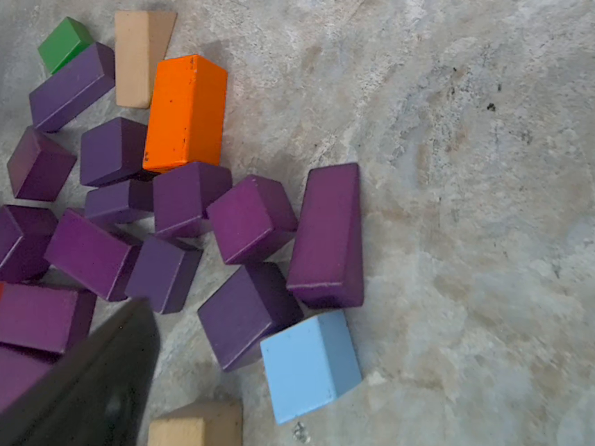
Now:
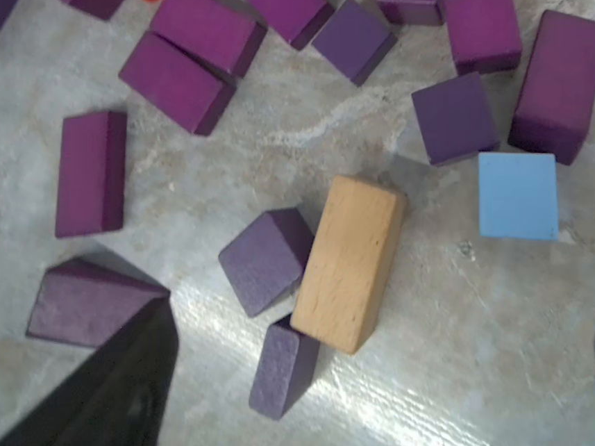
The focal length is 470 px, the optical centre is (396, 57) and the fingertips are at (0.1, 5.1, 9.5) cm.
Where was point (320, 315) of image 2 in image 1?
out of view
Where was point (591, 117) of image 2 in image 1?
[363, 254]
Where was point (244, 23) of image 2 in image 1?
[68, 298]
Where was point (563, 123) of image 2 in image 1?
[322, 279]
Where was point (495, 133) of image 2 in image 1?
[269, 316]
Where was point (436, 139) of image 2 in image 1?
[225, 345]
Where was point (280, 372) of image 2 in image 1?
out of view
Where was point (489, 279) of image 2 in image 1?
out of view
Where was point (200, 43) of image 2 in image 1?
[33, 335]
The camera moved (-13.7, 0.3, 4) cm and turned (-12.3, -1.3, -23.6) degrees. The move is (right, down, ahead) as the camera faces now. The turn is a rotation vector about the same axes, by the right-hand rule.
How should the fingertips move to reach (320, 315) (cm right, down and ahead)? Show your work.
Same point in image 1: out of view, so can't triangulate
Depth ≈ 21.4 cm
Right of the camera ≈ -3.5 cm
Down from the camera ≈ 11.0 cm
From the fingertips = (right, down, depth) − fingertips = (-3.5, 11.0, 21.4) − (0.1, 5.1, 9.5) = (-3.6, 5.9, 11.9) cm
Between the fingers? no
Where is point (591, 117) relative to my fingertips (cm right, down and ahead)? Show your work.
Same point in image 1: (363, 254)
Lens distortion: small
Corrected for the turn = (363, 254) rotated by (12.3, 1.3, 23.6) degrees = (323, 121)
Parallax in x = 323 − 591 = -268 px
Pixels from centre = 323 − 396 = -73 px
Depth = (focal length × move right − pixels from centre × move ahead) / parallax = (470 × (-13.7) − (-73) × 4) / (-268) = (-6439 − (-292)) / (-268) = -6147 / (-268) = 22.9 cm
Right of the camera = (x − centre x) × depth / focal length = (591 − 396) × 22.9 / 470 = 9.5 cm
Down from the camera = (y − centre y) × depth / focal length = (117 − 57) × 22.9 / 470 = 2.9 cm
From the fingertips = (right, down, depth) − fingertips = (9.5, 2.9, 22.9) − (0.1, 5.1, 9.5) = (9.4, -2.2, 13.4) cm
Between the fingers? no
